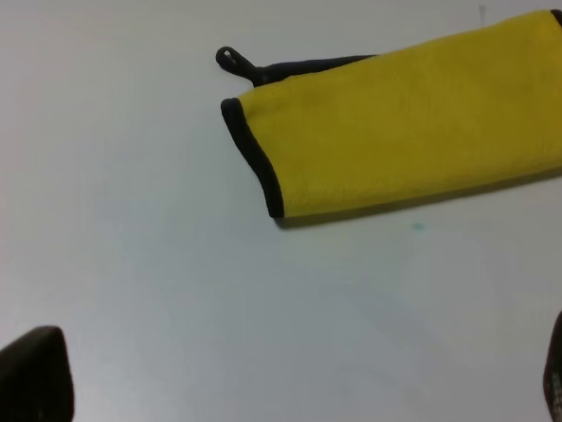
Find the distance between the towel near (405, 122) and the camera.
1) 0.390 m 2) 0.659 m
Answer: 1
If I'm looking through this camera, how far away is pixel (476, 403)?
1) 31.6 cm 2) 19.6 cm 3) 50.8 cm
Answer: 1
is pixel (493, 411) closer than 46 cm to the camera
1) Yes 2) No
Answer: 1
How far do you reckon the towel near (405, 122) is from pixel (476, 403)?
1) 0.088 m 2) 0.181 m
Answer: 2
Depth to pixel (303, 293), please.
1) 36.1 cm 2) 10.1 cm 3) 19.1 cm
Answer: 1
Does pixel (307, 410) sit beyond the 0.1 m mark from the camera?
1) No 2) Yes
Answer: 2
